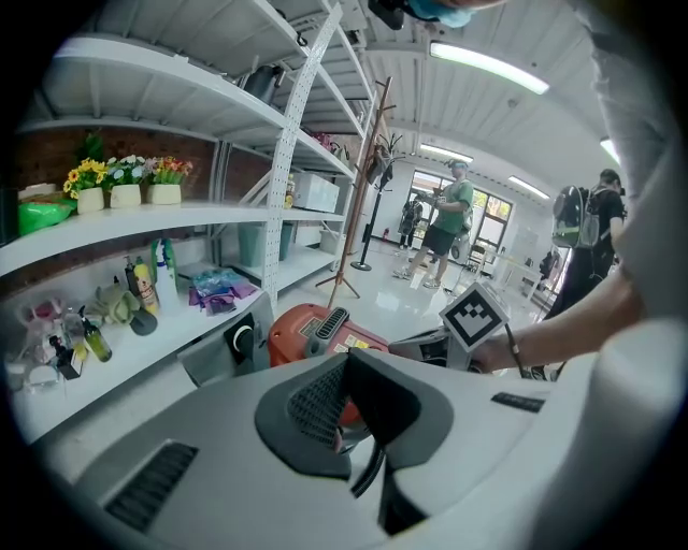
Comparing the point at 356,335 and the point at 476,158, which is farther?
the point at 476,158

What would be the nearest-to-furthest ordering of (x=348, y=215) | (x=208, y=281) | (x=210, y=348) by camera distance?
1. (x=210, y=348)
2. (x=208, y=281)
3. (x=348, y=215)

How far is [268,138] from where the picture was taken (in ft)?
2.376

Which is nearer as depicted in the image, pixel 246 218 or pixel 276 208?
pixel 246 218

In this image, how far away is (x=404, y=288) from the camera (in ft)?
5.982

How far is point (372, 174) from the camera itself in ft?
3.214

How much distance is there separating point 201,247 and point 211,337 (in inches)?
41.07

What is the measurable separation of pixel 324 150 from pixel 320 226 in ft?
5.396

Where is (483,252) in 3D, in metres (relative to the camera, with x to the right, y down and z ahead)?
(3.552, -0.559, 3.495)

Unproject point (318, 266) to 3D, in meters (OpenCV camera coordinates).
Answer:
(-0.245, -0.064, 1.395)

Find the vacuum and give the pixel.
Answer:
(313, 328)

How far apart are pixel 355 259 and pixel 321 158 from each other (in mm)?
1561

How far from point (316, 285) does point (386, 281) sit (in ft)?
2.912

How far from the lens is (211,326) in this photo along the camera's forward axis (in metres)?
0.539

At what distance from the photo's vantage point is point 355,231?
2.390 meters

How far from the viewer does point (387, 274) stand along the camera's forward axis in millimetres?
2147

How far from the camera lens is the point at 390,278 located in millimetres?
2028

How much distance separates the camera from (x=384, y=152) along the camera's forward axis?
0.910 m
